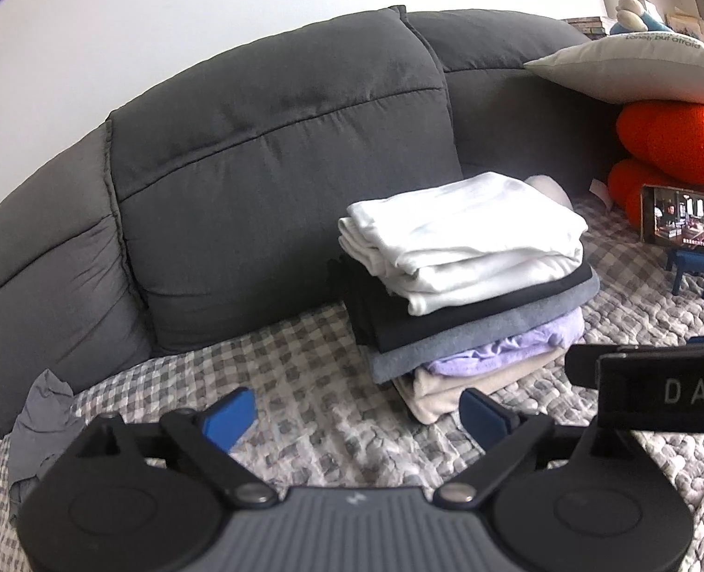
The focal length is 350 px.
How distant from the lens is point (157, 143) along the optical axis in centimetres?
47.6

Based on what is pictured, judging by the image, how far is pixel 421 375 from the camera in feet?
0.94

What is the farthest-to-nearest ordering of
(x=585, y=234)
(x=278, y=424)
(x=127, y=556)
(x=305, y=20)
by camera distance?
(x=305, y=20)
(x=585, y=234)
(x=278, y=424)
(x=127, y=556)

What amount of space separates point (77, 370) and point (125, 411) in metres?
0.16

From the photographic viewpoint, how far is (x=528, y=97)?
0.51m

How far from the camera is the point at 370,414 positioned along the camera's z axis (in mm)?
324

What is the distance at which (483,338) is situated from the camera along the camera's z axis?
28.3cm

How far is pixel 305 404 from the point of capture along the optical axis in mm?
358

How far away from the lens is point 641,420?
5.8 centimetres

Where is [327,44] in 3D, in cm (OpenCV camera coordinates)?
(-4.0, -39.0, 46.0)

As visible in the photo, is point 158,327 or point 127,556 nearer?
point 127,556

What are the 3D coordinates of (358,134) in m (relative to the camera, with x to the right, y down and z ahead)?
(0.010, -0.217, 0.465)

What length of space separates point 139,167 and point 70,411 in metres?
0.44

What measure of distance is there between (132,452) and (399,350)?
22.9 cm

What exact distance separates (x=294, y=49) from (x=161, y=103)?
0.24 m

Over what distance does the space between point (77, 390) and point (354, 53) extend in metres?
0.73

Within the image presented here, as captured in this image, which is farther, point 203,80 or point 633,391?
point 203,80

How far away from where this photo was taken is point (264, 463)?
0.999ft

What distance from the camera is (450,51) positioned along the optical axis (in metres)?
0.51

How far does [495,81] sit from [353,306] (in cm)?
51.6

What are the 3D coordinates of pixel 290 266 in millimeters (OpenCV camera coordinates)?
(-82, -27, 463)

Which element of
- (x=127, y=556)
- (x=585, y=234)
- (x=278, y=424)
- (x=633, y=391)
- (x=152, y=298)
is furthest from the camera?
(x=152, y=298)

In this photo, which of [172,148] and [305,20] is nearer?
[172,148]
